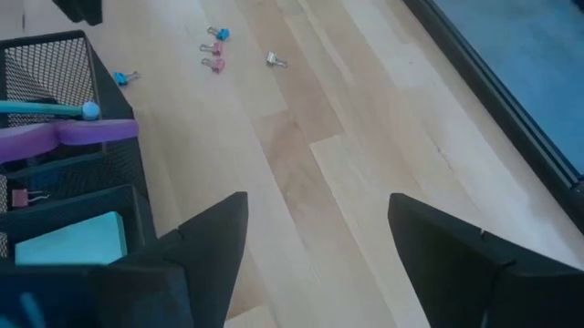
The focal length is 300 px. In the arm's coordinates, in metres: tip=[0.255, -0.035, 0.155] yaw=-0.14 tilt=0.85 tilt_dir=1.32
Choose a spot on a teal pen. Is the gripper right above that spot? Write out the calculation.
Teal pen: pixel (46, 107)
Spot straight below the gripper: (282, 274)
Error right in the image ≈ -0.167 m
Error up in the image ≈ 0.088 m
Image right, in the arm's axes = (cos(yaw), sin(yaw)) = (cos(-0.14), sin(-0.14)) = (0.990, -0.140)
Image up, in the arm's axes = (-sin(yaw), cos(yaw)) = (0.140, 0.990)
Move = error right · image right + error up · image up = -0.167 · (0.990, -0.140) + 0.088 · (0.140, 0.990) = (-0.153, 0.110) m
Target = tip + move = (0.255, -0.035) + (-0.153, 0.110) = (0.102, 0.075) m
Length of the move = √((-0.153)² + 0.110²) = 0.188 m
Lined up (within 0.02 m)? 0.188 ≥ 0.02, so no
